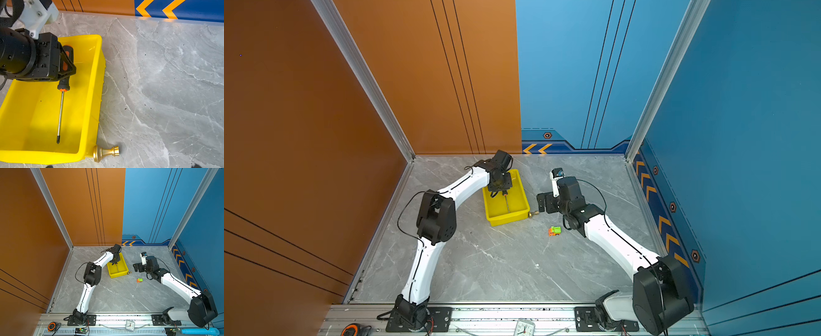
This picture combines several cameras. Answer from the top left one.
- Need depth of the yellow bin located at (38, 155) from the camera.
- Around 0.210 metres.
- Please verify whether the lens is less than 0.1 metres from the screwdriver located at (60, 111).
- no
- Give me the range from the camera to the brass-coloured knob located at (106, 153).
- Somewhere near 0.246 metres.
